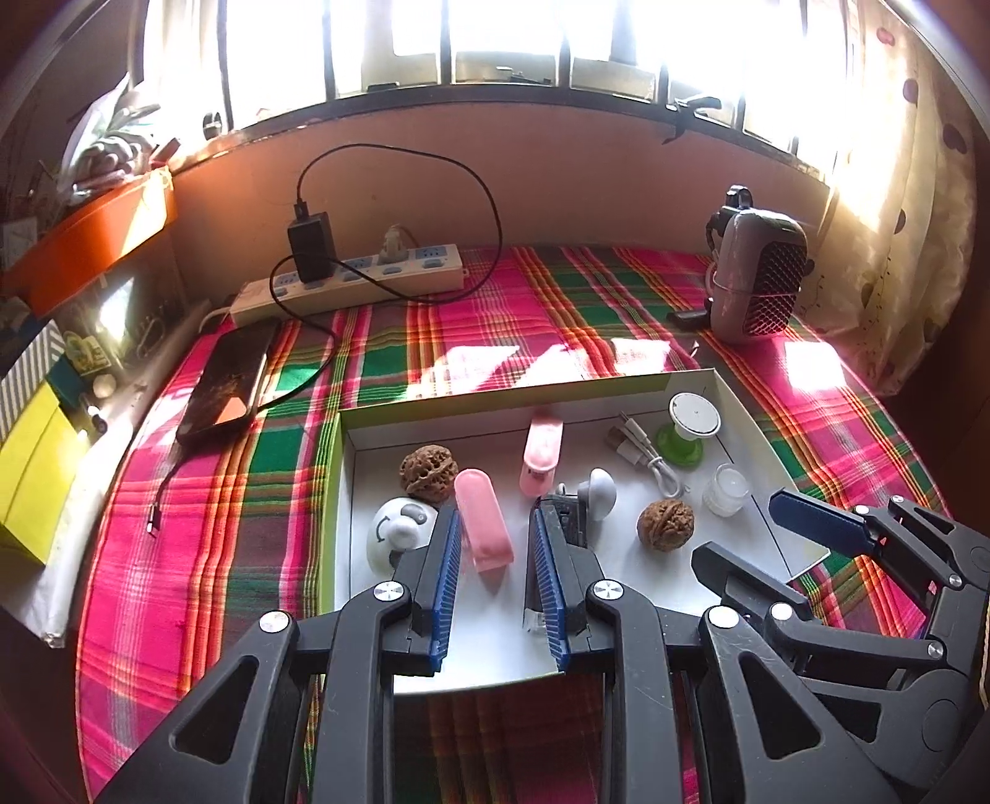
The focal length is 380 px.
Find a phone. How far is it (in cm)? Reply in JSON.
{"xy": [221, 406], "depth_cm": 23.8}
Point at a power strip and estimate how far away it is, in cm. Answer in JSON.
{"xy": [434, 269], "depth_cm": 35.3}
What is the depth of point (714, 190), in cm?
41.6
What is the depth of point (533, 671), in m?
0.140
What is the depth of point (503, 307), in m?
0.347
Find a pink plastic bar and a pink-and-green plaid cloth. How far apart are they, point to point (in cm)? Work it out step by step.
Pink plastic bar: at (486, 531), depth ≈ 16.5 cm
Pink-and-green plaid cloth: at (232, 556), depth ≈ 17.2 cm
Gap across the image ≈ 15.1 cm
Depth gap = 17.2 - 16.5 = 0.7 cm
Straight-line distance = √(gap across the image² + depth gap²) = √(15.1² + 0.7²) = 15.1 cm
